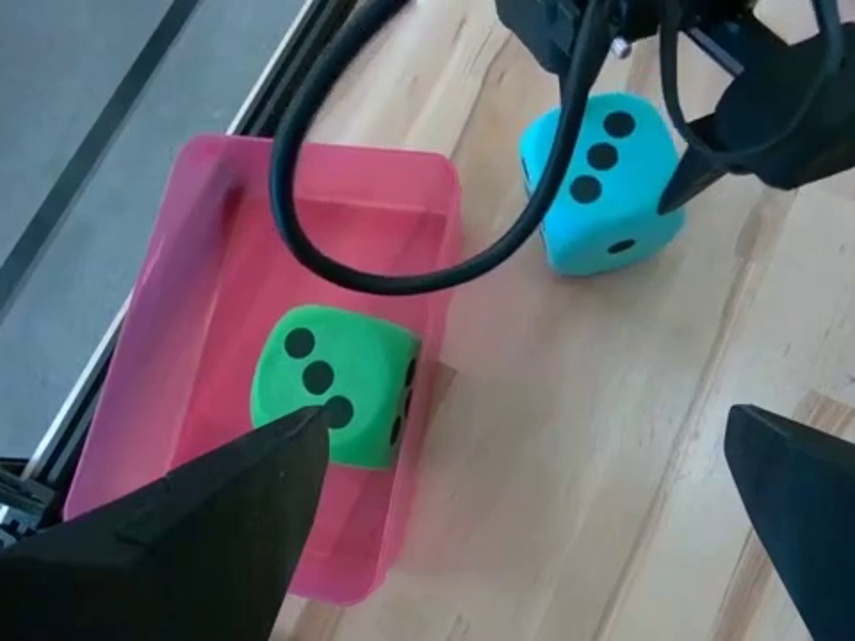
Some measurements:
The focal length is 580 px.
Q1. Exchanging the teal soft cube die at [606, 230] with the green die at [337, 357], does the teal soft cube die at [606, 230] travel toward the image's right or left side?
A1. left

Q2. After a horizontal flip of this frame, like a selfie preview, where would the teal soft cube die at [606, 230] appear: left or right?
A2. left

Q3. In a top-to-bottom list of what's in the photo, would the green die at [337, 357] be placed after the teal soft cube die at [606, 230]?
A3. yes

